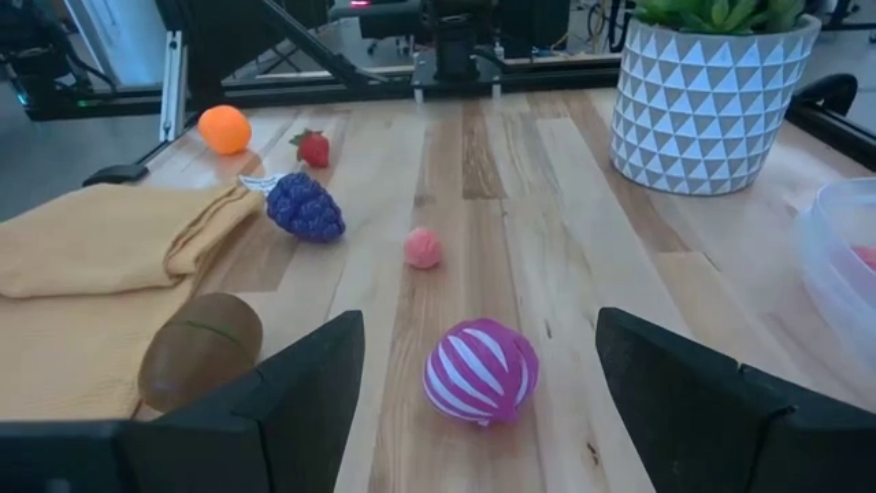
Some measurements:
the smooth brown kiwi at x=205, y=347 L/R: left
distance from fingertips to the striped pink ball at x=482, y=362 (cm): 9.0
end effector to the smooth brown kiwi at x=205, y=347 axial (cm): 9.0
